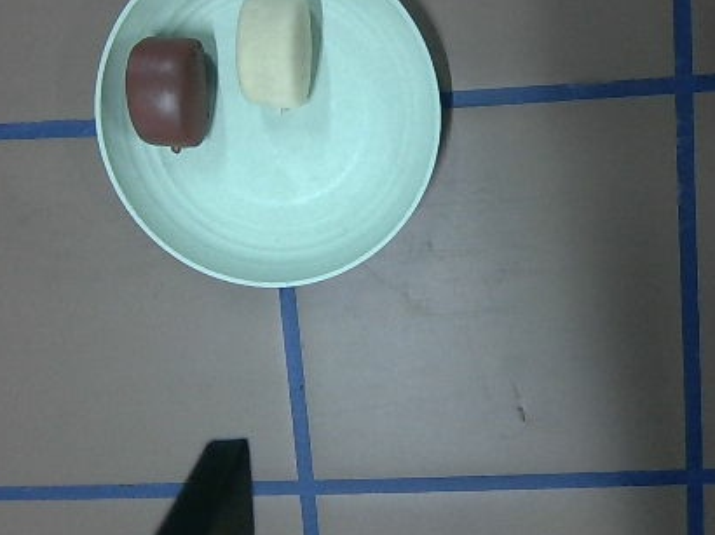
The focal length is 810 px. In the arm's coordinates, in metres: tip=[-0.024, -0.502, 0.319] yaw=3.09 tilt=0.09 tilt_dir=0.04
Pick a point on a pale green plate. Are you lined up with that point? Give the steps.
Pale green plate: pixel (288, 197)
Where the gripper would land: (498, 201)
Gap right in the image ≈ -0.126 m
Gap up in the image ≈ 0.001 m
Image right, in the arm's axes = (cos(yaw), sin(yaw)) = (cos(3.09), sin(3.09)) = (-0.999, 0.052)
Image up, in the arm's axes = (-sin(yaw), cos(yaw)) = (-0.052, -0.999)
Move = gap right × image right + gap up × image up = -0.126 × (-0.999, 0.052) + 0.001 × (-0.052, -0.999) = (0.126, -0.008) m
Target = tip + move = (-0.024, -0.502) + (0.126, -0.008) = (0.102, -0.510) m
Distance to move = √(0.126² + (-0.008)²) = 0.126 m
Lined up (within 0.02 m)? 0.126 ≥ 0.02, so no
